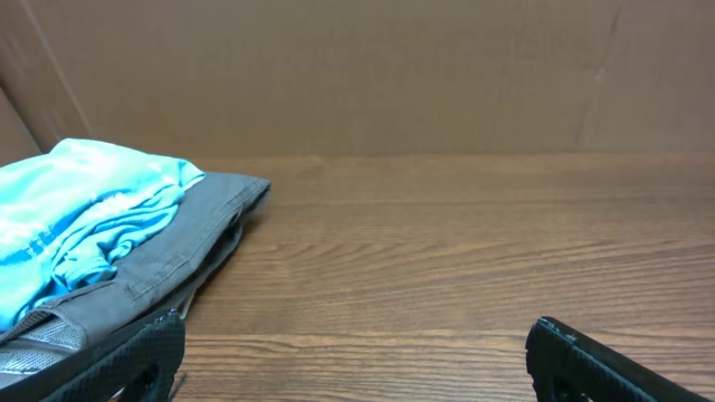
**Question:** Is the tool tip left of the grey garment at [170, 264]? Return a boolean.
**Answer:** false

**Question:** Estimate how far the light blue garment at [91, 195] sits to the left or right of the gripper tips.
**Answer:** 230 millimeters left

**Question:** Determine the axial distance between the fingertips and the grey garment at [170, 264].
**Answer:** 165 millimeters

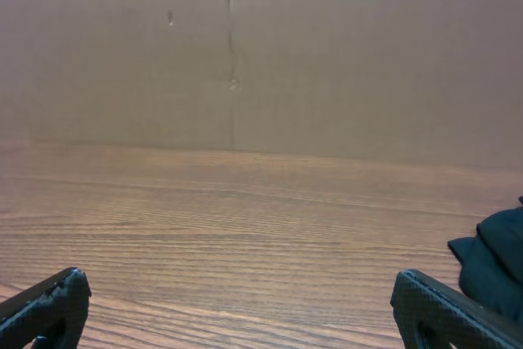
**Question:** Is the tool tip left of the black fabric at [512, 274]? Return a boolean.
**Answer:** true

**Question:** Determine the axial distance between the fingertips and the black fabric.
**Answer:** 173 millimeters

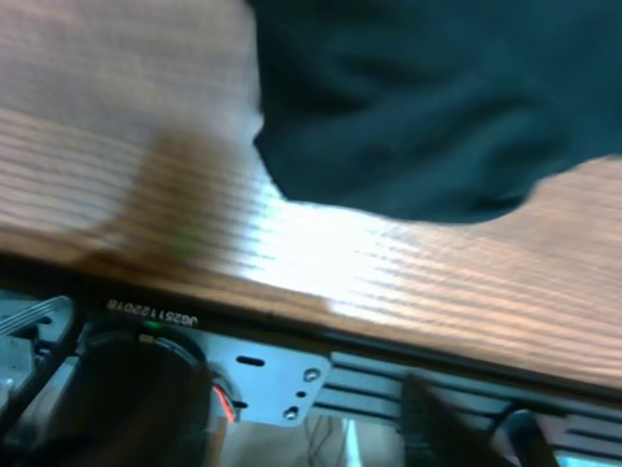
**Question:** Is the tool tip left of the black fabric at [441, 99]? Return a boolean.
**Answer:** true

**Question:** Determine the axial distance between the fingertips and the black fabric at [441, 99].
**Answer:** 106 millimeters

